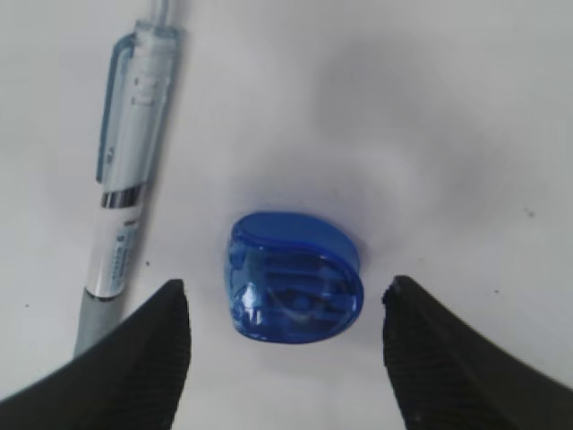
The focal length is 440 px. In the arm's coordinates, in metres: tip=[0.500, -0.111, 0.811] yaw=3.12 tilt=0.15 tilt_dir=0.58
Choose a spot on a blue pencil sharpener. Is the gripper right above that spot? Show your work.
Blue pencil sharpener: at (295, 291)
Going straight down, the gripper lands at: (285, 284)
Offset right in the image ≈ 0.003 m
Offset up in the image ≈ -0.002 m
Image right, in the arm's axes = (cos(yaw), sin(yaw)) = (cos(3.12), sin(3.12)) = (-1.000, 0.022)
Image up, in the arm's axes = (-sin(yaw), cos(yaw)) = (-0.022, -1.000)
Move = offset right · image right + offset up · image up = 0.003 · (-1.000, 0.022) + (-0.002) · (-0.022, -1.000) = (-0.003, 0.002) m
Goal = tip + move = (0.500, -0.111) + (-0.003, 0.002) = (0.497, -0.109) m
Length of the move = √((-0.003)² + 0.002²) = 0.004 m
Lined up (within 0.02 m)? 0.004 < 0.02, so yes
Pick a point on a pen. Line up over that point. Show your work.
Pen: at (144, 57)
Going straight down, the gripper lands at: (285, 284)
Offset right in the image ≈ -0.036 m
Offset up in the image ≈ 0.058 m
Image right, in the arm's axes = (cos(yaw), sin(yaw)) = (cos(3.12), sin(3.12)) = (-1.000, 0.022)
Image up, in the arm's axes = (-sin(yaw), cos(yaw)) = (-0.022, -1.000)
Move = offset right · image right + offset up · image up = -0.036 · (-1.000, 0.022) + 0.058 · (-0.022, -1.000) = (0.035, -0.059) m
Goal = tip + move = (0.500, -0.111) + (0.035, -0.059) = (0.535, -0.170) m
Length of the move = √(0.035² + (-0.059)²) = 0.069 m
Lined up before the move (within 0.02 m)? 0.069 ≥ 0.02, so no
